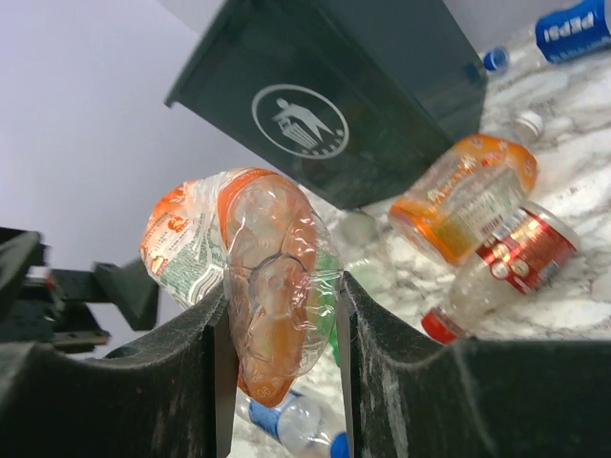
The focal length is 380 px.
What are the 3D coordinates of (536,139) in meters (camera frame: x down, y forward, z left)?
(-0.105, 0.421, -0.259)

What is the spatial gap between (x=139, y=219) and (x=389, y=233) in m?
0.53

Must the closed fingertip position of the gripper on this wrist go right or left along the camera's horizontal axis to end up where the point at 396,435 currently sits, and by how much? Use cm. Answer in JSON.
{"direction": "right", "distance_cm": 1.9}

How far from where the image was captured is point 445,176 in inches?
17.41

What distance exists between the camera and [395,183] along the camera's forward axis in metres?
0.55

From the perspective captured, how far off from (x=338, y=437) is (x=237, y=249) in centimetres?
28.6

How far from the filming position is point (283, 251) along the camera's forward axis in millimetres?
142

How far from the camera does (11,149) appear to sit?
26.75 inches

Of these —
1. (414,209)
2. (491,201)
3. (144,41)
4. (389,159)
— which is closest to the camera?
(491,201)

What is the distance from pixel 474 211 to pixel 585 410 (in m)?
0.37

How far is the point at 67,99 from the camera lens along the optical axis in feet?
2.40

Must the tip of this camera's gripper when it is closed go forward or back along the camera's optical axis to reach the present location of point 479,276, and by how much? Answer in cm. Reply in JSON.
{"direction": "forward", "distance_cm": 17.3}

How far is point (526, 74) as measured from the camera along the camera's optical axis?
19.77 inches

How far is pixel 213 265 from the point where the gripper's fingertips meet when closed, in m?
0.04

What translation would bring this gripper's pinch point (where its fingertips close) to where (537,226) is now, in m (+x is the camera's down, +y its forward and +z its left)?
(-0.024, 0.152, -0.192)

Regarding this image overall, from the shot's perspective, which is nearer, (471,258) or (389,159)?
(471,258)

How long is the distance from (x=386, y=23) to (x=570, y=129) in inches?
9.03

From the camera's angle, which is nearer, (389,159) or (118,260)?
(389,159)

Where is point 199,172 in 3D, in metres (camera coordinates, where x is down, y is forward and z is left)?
(-0.137, 0.858, 0.251)

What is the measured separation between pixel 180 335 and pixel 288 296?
0.183 ft

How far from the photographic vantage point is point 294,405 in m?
0.41

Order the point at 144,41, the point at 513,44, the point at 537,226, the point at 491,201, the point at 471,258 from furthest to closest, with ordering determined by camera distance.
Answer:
the point at 144,41 → the point at 513,44 → the point at 491,201 → the point at 471,258 → the point at 537,226

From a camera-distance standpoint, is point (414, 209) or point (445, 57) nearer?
point (414, 209)

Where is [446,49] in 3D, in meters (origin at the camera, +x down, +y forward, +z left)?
(-0.241, 0.489, -0.182)

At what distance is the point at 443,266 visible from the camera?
1.398ft

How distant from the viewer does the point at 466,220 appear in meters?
0.38

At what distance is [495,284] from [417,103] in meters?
0.22
